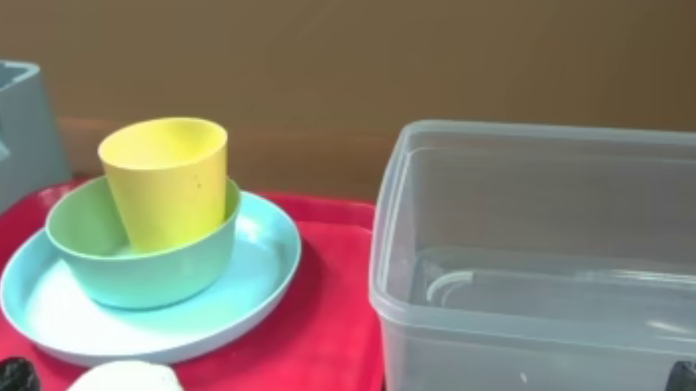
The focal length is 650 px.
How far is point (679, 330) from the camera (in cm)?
36.8
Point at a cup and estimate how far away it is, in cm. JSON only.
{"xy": [164, 156], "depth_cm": 39.6}
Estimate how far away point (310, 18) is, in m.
0.602
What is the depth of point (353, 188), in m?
0.536
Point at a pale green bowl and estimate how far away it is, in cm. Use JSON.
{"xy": [128, 278], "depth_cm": 36.1}
